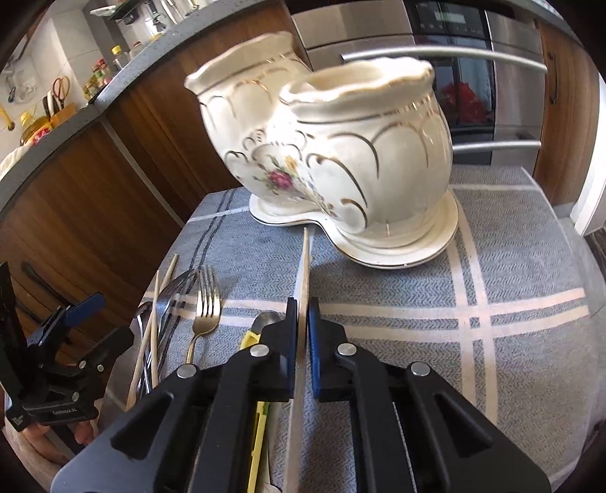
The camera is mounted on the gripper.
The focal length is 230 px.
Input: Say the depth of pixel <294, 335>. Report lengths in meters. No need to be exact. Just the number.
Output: 0.09
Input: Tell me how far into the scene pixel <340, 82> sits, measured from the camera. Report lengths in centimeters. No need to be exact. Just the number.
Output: 12
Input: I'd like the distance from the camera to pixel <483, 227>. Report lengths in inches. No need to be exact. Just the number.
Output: 5
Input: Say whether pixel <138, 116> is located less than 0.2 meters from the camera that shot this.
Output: No
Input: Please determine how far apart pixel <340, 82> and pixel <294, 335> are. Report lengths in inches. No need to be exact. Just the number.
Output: 6
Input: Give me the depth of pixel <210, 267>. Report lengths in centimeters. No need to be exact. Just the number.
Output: 22
